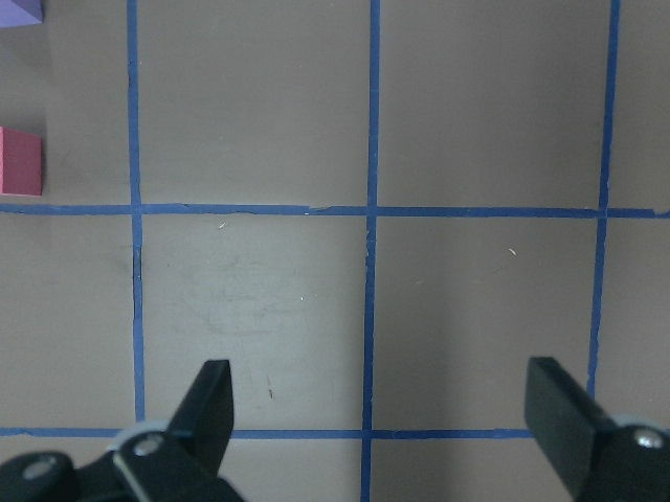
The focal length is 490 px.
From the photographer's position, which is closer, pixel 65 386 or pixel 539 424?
pixel 539 424

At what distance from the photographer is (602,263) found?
0.514 meters

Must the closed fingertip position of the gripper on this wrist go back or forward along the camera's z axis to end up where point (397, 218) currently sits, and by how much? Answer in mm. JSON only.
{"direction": "forward", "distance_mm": 346}

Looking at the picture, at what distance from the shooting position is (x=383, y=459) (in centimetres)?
52.7

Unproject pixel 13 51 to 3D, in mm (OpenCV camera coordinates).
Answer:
(-328, -197, 483)

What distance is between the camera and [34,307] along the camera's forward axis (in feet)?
1.660

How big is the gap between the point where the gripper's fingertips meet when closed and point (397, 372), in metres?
0.375

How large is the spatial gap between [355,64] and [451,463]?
1.421ft

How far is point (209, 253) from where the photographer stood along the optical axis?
19.87 inches

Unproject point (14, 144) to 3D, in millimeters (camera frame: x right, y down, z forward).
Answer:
(-305, -97, 452)

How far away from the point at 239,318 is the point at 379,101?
10.45 inches

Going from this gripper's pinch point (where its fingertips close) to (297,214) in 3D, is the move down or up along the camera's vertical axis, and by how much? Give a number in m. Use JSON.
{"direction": "up", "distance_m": 0.074}

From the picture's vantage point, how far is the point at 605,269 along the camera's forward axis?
51.4 cm

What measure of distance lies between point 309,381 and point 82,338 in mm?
241

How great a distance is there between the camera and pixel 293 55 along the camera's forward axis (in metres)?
0.489

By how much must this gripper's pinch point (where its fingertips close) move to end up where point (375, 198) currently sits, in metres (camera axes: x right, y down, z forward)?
(0.021, -0.091, 0.344)

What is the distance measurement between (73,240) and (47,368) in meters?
0.140

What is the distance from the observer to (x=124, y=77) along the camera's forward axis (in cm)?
48.8

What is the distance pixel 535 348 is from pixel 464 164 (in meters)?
0.210

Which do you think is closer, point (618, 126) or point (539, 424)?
point (539, 424)

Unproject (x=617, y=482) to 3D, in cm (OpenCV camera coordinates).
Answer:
(4.5, 3.9, 8.0)

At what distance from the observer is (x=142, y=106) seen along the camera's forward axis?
0.491m

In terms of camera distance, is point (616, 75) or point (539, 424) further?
point (616, 75)

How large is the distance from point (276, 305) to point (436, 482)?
0.850 ft

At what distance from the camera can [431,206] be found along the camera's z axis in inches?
19.88
